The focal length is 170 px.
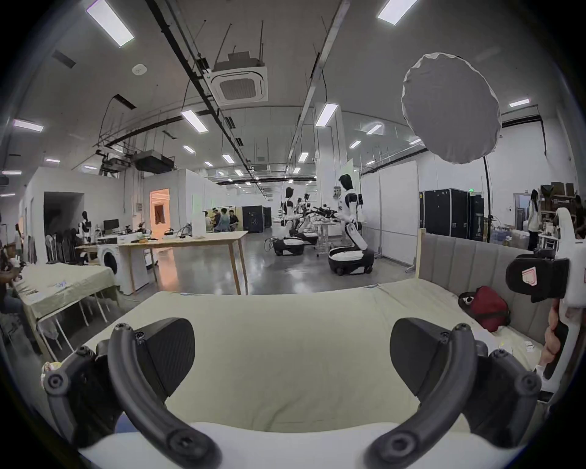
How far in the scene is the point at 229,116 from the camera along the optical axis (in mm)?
5566

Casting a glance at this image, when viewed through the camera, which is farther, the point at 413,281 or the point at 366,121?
the point at 366,121

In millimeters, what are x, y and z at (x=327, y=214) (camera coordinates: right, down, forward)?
(488, -293, 2408)

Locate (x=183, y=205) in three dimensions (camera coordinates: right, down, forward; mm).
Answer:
(-4363, -1184, 5936)

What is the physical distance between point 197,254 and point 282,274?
3099 mm

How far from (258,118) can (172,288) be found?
22.154ft

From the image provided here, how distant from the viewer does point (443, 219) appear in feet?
9.937

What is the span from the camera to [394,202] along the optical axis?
2.818 metres

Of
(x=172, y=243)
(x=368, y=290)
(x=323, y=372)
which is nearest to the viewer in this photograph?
(x=323, y=372)

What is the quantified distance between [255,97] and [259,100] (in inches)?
5.35

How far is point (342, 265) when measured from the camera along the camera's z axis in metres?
2.495

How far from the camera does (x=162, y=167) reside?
5285mm

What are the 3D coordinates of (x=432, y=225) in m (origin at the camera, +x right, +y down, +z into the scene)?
(3.416, -0.231, 3.379)

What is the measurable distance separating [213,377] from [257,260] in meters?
3.372

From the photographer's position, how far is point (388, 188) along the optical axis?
2.917m

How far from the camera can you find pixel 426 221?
3582mm

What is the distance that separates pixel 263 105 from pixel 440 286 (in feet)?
22.898

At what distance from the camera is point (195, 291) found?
213.4 centimetres

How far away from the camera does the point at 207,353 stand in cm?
51.8

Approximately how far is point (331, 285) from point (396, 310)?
1538 mm

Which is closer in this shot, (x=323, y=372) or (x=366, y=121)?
(x=323, y=372)

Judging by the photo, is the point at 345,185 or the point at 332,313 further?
the point at 345,185

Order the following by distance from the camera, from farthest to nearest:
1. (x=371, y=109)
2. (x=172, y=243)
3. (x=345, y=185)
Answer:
1. (x=371, y=109)
2. (x=345, y=185)
3. (x=172, y=243)
